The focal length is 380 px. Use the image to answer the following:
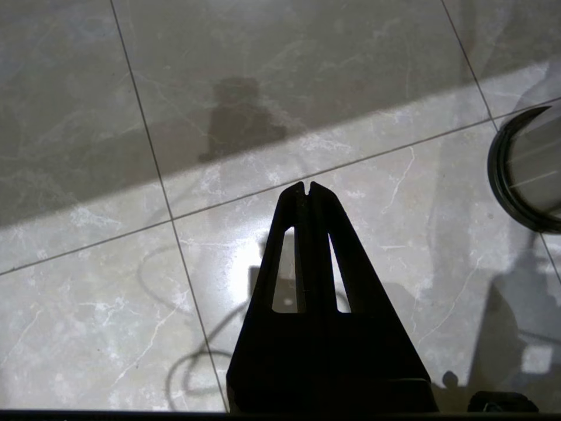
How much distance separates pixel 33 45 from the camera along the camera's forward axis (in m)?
0.72

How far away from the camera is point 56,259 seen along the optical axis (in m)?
0.66

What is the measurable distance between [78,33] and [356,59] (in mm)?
536

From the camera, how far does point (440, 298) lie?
0.65m

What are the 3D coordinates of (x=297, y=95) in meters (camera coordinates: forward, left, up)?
(0.715, -0.030, 0.215)

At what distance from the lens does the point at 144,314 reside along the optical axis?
0.64 meters

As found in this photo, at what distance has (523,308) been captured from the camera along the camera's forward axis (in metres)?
0.65

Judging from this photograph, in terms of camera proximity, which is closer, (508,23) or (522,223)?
(522,223)

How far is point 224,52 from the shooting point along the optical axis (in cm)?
72.7

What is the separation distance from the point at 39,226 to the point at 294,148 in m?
0.47

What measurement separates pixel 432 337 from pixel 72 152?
28.02 inches

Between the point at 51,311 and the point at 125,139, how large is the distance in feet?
1.07

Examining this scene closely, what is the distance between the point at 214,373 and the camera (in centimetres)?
62.7

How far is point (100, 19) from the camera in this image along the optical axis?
0.73 m

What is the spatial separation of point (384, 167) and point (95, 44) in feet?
1.95

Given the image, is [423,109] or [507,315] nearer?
[507,315]

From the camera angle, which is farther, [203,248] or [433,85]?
[433,85]

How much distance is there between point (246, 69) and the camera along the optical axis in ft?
2.37

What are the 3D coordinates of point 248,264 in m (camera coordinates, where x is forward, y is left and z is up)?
(0.655, 0.056, -0.093)

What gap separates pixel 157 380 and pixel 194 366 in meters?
0.07

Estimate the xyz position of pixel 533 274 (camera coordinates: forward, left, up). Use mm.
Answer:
(661, -436, -111)
